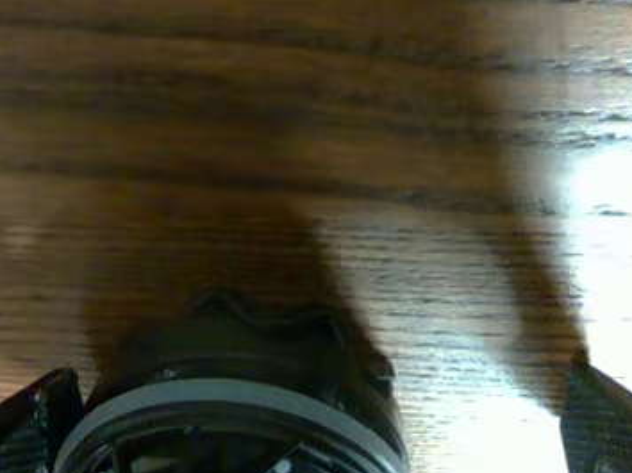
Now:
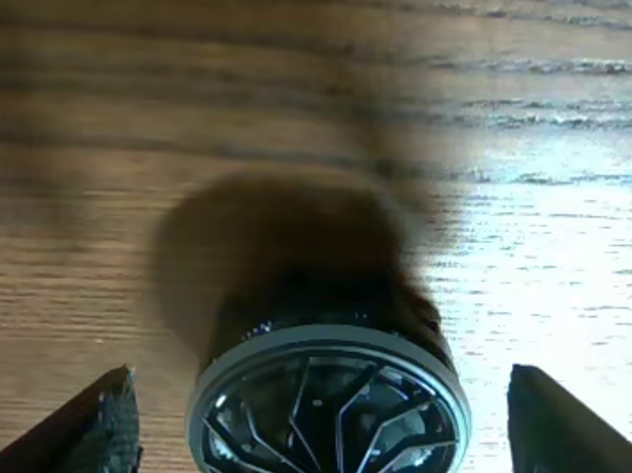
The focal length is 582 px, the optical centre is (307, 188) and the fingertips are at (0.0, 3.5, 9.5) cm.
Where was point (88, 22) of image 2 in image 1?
[36, 14]
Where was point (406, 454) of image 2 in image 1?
out of view
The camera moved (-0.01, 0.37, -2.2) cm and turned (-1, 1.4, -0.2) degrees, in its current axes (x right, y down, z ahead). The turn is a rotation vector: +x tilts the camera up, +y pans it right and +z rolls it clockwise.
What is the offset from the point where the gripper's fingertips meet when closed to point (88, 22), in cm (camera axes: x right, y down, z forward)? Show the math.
In image 1: (36, 14)
Lens distortion: small
Corrected for the turn = (36, 14) rotated by (1, -1.4, 0.2) degrees = (18, 0)
Shift in x = 18 - 88 = -70 px
Pixels from centre = 18 - 307 = -289 px
Depth = (focal length · move right - pixels from centre · move ahead) / shift = (582 · (-0.01) - (-289) · (-2.2)) / (-70) = (-5.82 - 635.8) / (-70) = -641.62 / (-70) = 9.2 cm
Right of the camera = (x - centre x) · depth / focal length = (88 - 307) · 9.2 / 582 = -3.5 cm
Down from the camera = (y - centre y) · depth / focal length = (22 - 188) · 9.2 / 582 = -2.6 cm
Offset = (right, down, depth) - fingertips = (-3.5, -2.6, 9.2) - (0.0, 3.5, 9.5) = (-3.5, -6.1, -0.3) cm
Would closing now pinch that exact spot? no
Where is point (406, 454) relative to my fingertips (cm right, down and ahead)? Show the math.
In image 1: out of view, so can't triangulate
Estimated depth ≈ 10.3 cm
Right of the camera = (x - centre x) · depth / focal length = (406 - 307) · 10.3 / 582 = 1.8 cm
Down from the camera = (y - centre y) · depth / focal length = (454 - 188) · 10.3 / 582 = 4.7 cm
Offset = (right, down, depth) - fingertips = (1.8, 4.7, 10.3) - (0.0, 3.5, 9.5) = (1.8, 1.2, 0.8) cm
Would closing now pinch that exact spot? maybe
